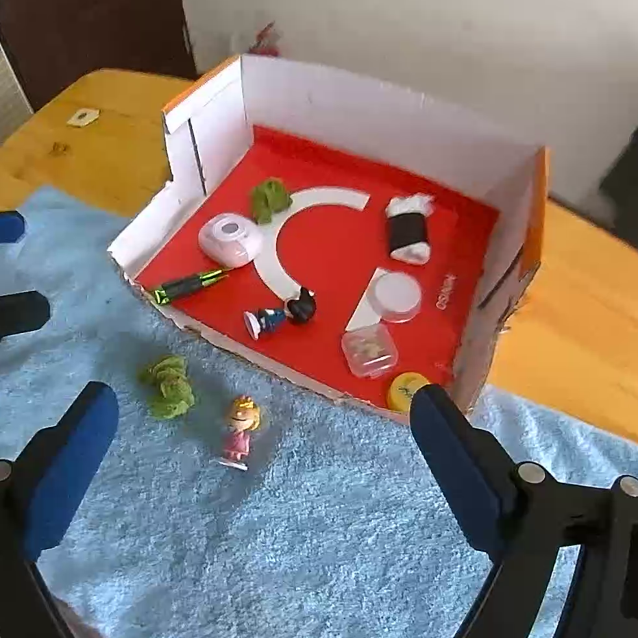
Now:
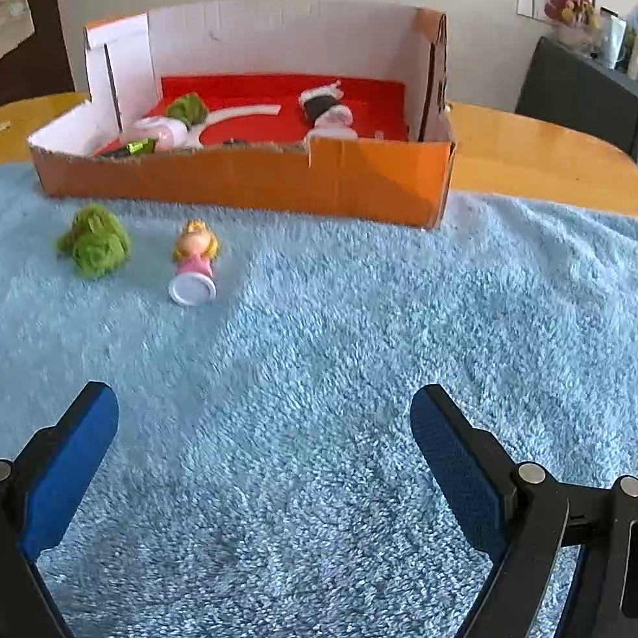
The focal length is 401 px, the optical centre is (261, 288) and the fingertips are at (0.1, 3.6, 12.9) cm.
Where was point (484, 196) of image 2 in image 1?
[504, 400]
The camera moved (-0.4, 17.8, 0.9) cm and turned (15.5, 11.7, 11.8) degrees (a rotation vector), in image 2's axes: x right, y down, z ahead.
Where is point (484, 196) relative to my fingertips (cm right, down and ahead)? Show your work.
Match in image 1: (504, 400)
Lens distortion: too large to triangulate
Depth by eye ≈ 22.2 cm
Right of the camera ≈ 14.2 cm
Down from the camera ≈ -5.9 cm
Offset = (right, down, depth) − fingertips = (14.2, -5.9, 22.2) − (0.1, 3.6, 12.9) = (14.1, -9.5, 9.3) cm
Between the fingers? no
